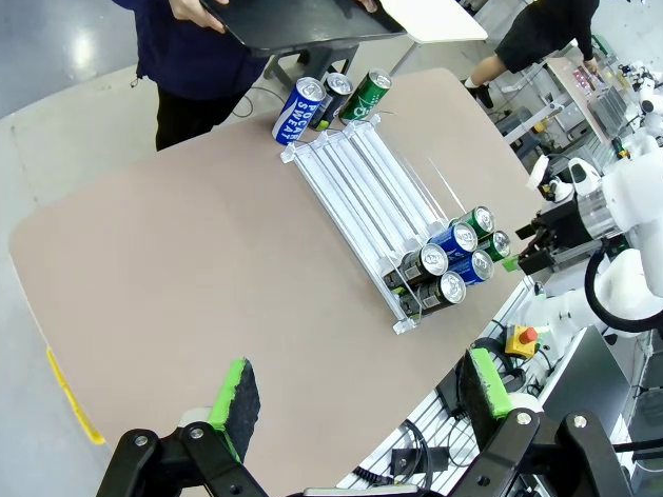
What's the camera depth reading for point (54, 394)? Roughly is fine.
~1024 millimetres.
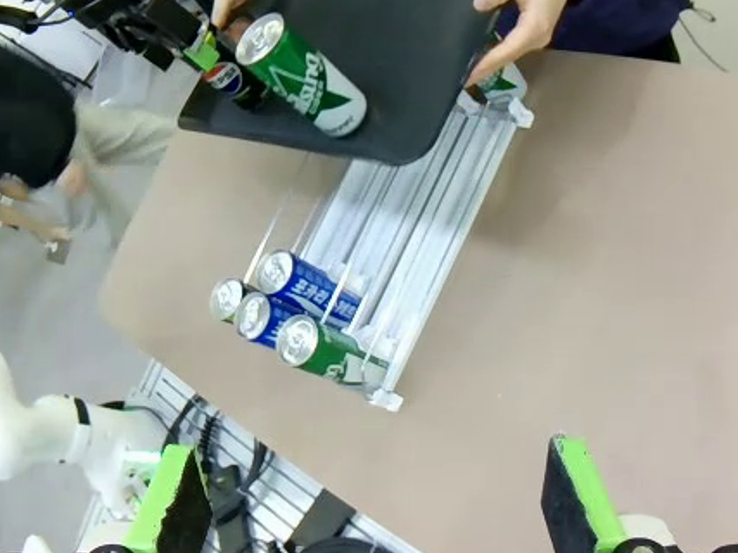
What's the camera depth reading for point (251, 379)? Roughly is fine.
~828 millimetres.
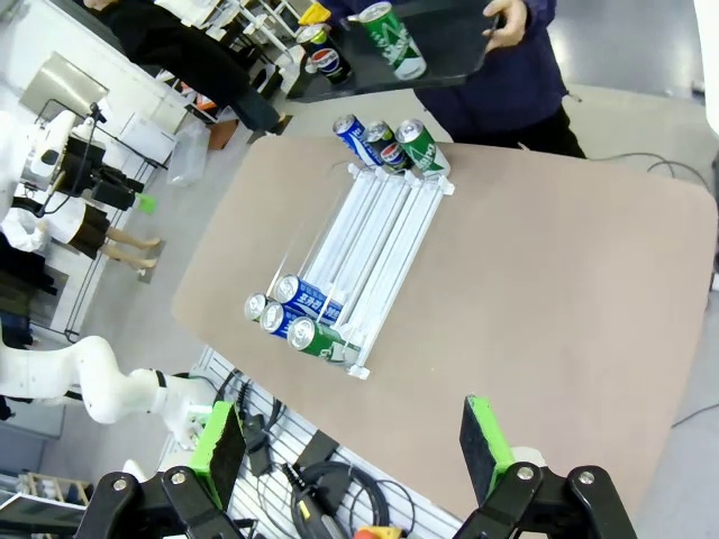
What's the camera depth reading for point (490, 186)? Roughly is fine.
~680 millimetres.
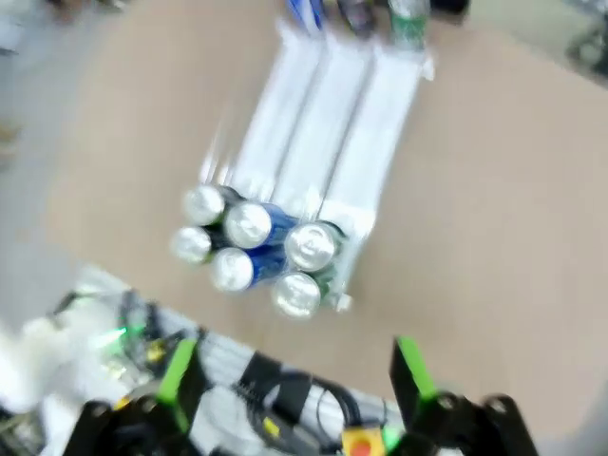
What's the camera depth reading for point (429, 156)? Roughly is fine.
~453 millimetres.
